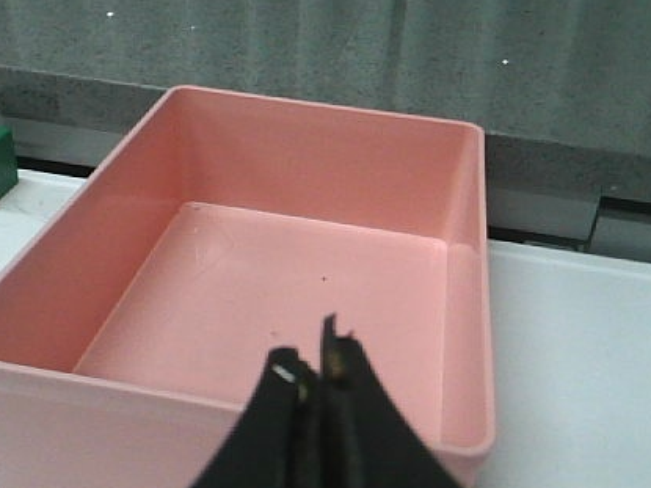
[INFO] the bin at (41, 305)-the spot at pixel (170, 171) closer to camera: the bin at (41, 305)
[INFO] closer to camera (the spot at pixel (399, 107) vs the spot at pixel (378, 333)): the spot at pixel (378, 333)
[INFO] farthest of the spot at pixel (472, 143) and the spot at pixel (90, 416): the spot at pixel (472, 143)
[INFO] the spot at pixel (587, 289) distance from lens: 22.7 inches
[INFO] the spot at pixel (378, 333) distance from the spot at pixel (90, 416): 8.9 inches
